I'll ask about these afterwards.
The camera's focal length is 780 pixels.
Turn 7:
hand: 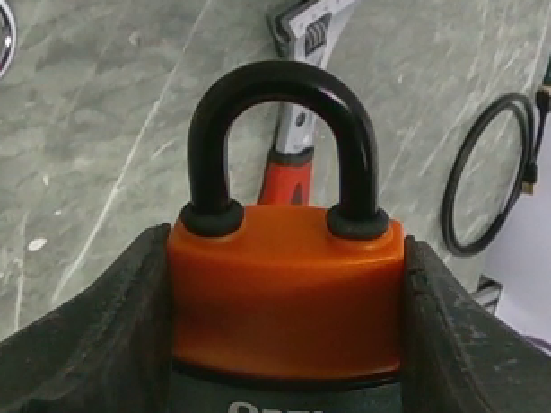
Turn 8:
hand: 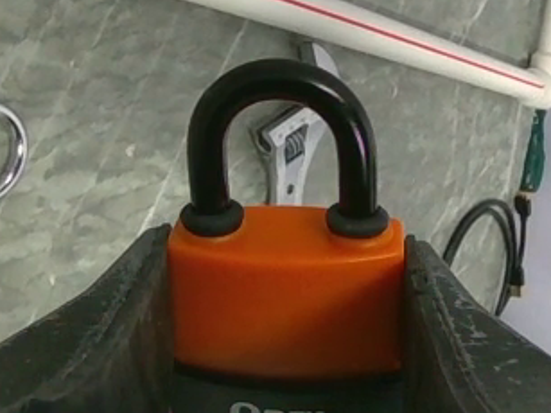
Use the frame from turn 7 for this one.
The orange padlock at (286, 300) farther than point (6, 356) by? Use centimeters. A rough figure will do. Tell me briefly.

Relative to point (6, 356), the orange padlock at (286, 300) is further back by 4 cm.

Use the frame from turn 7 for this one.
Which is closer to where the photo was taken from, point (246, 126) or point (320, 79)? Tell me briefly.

Of the two, point (246, 126) and point (320, 79), the one nearest the camera is point (320, 79).

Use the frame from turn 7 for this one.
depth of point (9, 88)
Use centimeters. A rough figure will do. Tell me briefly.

Seen from the camera, point (9, 88) lies at a depth of 29 cm.

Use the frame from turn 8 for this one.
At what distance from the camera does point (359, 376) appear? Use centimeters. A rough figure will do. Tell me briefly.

Point (359, 376) has a depth from the camera of 13 cm.

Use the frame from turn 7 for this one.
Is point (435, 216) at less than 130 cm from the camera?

yep

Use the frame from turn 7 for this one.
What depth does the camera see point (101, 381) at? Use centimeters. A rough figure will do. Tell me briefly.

The estimated depth of point (101, 381) from the camera is 9 cm.

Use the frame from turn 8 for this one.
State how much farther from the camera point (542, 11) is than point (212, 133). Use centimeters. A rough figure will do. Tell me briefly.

From the camera, point (542, 11) is more distant than point (212, 133) by 56 cm.

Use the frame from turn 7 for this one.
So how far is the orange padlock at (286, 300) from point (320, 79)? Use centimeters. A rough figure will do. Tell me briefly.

As the crow flies, the orange padlock at (286, 300) to point (320, 79) is 4 cm.

